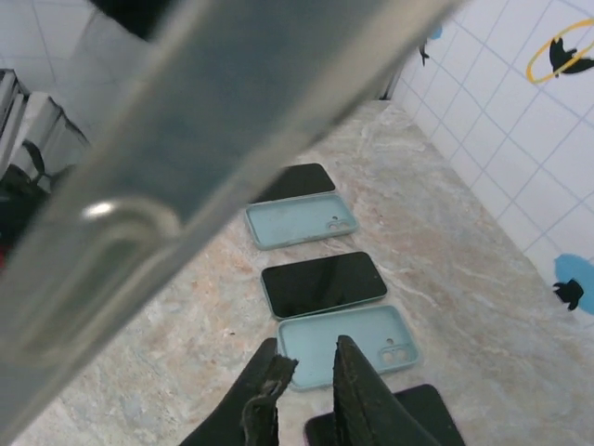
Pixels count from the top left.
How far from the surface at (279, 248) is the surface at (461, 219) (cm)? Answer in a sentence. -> In the real scene, the surface at (461, 219) and the surface at (279, 248) are separated by 30.9 cm, point to point.
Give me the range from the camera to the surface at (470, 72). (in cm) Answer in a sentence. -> Looking through the camera, the surface at (470, 72) is about 63.8 cm away.
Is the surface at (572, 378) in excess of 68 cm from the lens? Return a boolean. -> false
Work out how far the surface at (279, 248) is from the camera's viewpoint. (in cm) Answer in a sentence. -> The range from the camera to the surface at (279, 248) is 47.0 cm.
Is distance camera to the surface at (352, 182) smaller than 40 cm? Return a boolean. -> false
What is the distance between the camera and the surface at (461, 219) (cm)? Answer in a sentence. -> In camera coordinates, the surface at (461, 219) has a depth of 58.1 cm.
